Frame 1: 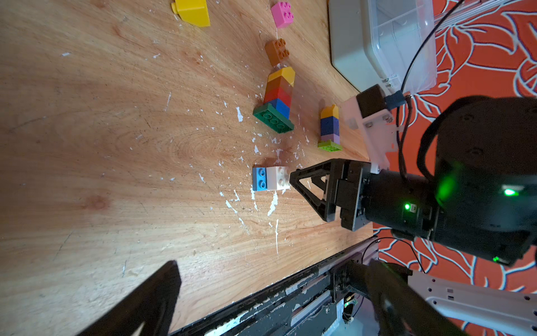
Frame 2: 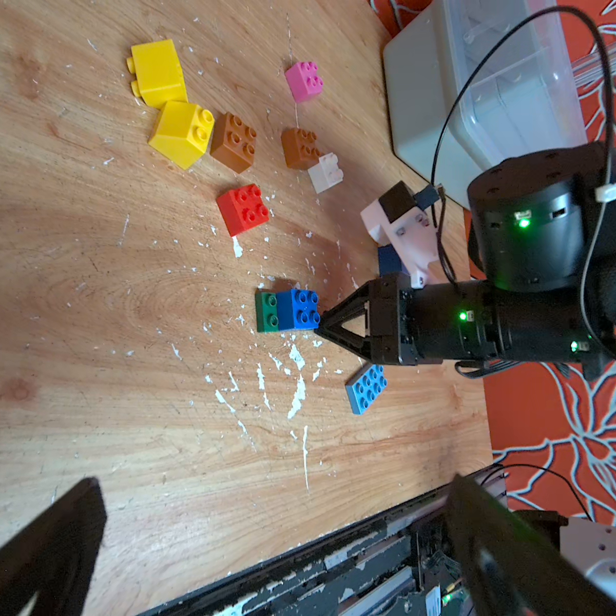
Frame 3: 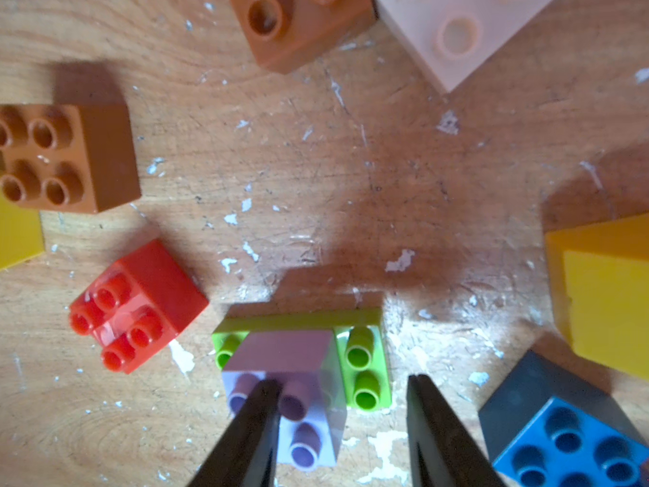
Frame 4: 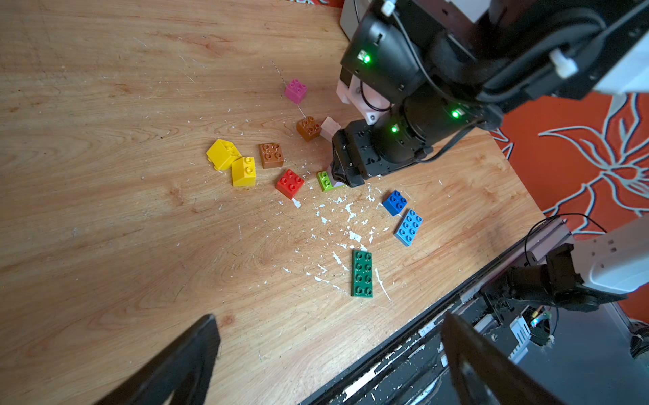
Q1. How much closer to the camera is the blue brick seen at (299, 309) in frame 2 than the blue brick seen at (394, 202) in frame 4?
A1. 11.6 cm

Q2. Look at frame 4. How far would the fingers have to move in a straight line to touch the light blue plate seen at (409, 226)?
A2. 35.4 cm

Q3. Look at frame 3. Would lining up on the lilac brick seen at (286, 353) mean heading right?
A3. Nope

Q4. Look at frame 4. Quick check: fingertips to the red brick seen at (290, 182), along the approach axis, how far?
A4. 26.5 cm

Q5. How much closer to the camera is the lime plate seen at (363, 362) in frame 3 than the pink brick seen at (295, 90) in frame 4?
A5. 32.4 cm

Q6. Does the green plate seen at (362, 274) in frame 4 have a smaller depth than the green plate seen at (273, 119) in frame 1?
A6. Nope

